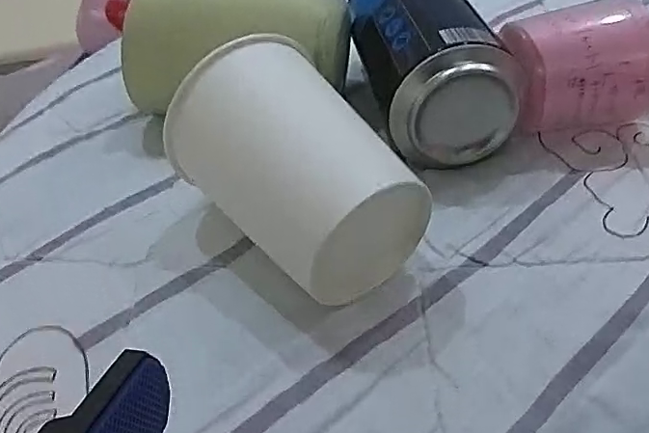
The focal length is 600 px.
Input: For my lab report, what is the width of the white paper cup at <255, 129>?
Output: Approximately 5.6 centimetres.
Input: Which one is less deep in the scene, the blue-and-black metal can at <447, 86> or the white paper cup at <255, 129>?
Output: The white paper cup.
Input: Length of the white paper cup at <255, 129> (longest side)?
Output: Approximately 10.4 centimetres.
